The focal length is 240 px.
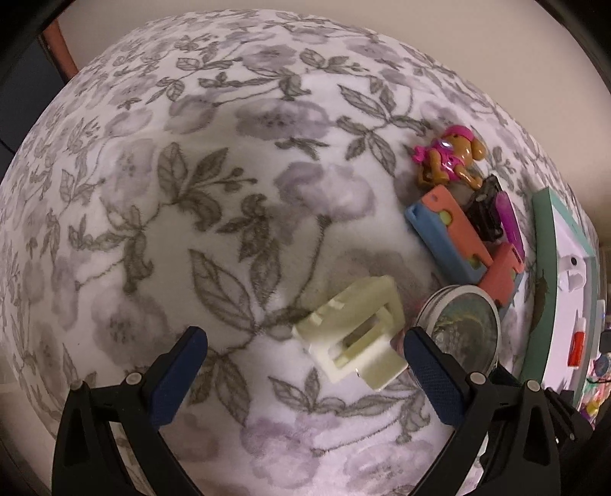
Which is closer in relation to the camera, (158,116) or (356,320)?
(356,320)

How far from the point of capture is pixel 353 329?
0.10 meters

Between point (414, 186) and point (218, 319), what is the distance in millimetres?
163

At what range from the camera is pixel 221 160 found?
148 millimetres

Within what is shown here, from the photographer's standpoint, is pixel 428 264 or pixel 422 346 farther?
pixel 428 264

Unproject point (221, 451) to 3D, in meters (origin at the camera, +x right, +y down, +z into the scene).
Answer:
(-0.054, 0.123, 0.109)

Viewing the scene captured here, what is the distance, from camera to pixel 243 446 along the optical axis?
0.366 ft

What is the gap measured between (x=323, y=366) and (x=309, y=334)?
0.02m

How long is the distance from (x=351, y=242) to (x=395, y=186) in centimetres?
5.7

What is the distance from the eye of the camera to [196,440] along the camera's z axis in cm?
10.9

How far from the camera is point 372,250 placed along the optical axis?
0.14m

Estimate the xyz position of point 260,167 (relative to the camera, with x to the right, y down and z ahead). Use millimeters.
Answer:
(-30, -65, 149)

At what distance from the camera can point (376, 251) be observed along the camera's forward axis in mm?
144

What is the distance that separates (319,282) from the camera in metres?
0.14

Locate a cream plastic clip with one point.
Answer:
(354, 329)

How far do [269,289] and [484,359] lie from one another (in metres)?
0.14

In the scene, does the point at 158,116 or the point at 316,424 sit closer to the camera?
the point at 316,424

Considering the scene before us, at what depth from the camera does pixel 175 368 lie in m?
0.07
